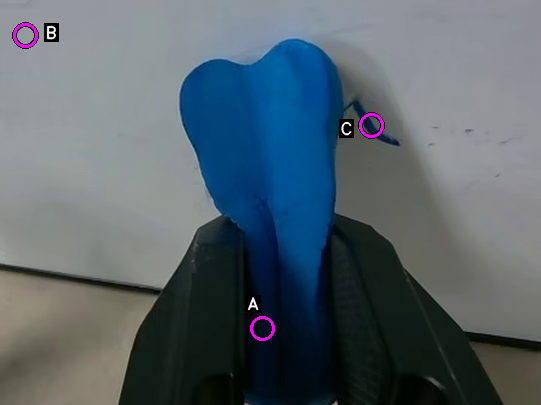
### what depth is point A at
7.9 cm

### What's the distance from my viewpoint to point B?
10.8 cm

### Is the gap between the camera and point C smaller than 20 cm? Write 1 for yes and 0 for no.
1

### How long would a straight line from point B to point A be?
9.0 cm

